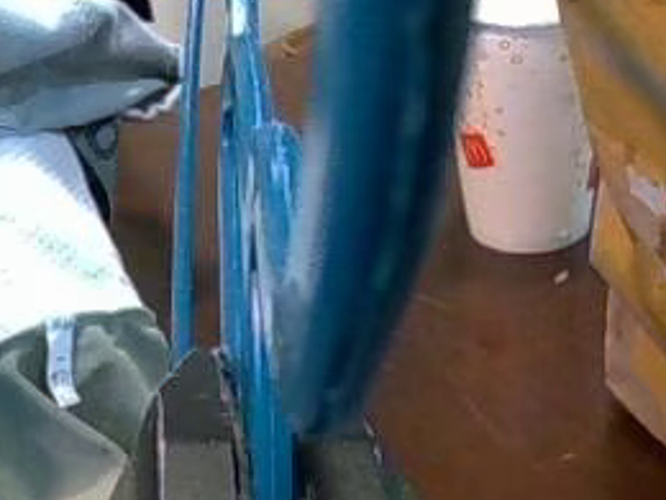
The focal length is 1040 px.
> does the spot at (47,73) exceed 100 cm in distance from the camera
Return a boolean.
False
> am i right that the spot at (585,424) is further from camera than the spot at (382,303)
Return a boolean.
True
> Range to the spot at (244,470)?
8.2 cm
